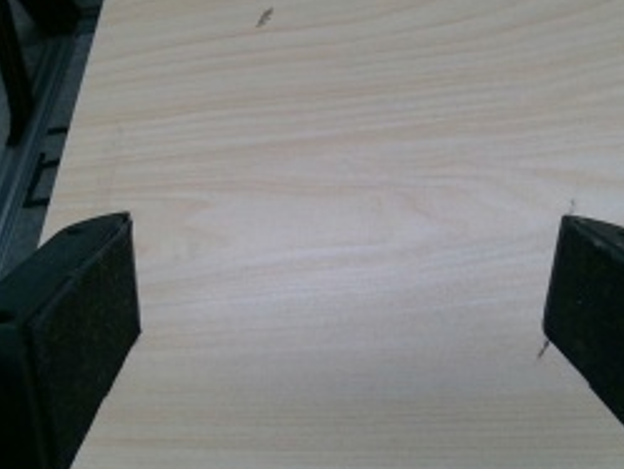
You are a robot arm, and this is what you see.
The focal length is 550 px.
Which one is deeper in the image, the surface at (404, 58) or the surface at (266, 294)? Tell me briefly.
Looks like the surface at (404, 58).

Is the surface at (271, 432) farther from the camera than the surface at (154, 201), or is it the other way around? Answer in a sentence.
I'd go with the surface at (154, 201).

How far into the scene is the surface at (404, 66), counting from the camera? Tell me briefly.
Roughly 278 millimeters from the viewpoint.

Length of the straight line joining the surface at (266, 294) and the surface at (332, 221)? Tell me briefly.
Looks like 44 millimeters.

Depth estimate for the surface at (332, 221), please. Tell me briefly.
Close to 244 millimeters.

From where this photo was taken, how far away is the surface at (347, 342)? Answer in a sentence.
It's 217 millimeters away.

